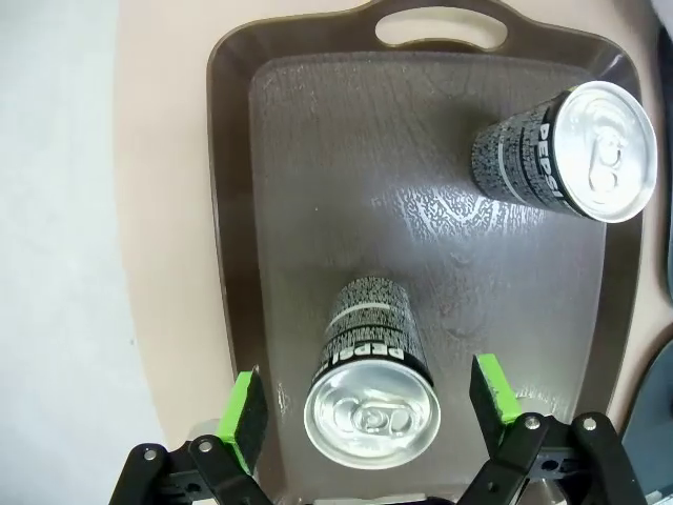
[INFO] estimated depth of the spot at (x=166, y=99): 230 mm
[INFO] measured depth of the spot at (x=298, y=197): 236 mm
[INFO] the spot at (x=400, y=378) depth (from camera): 132 mm
[INFO] Distance (the spot at (x=82, y=248), the spot at (x=227, y=95)): 173 mm
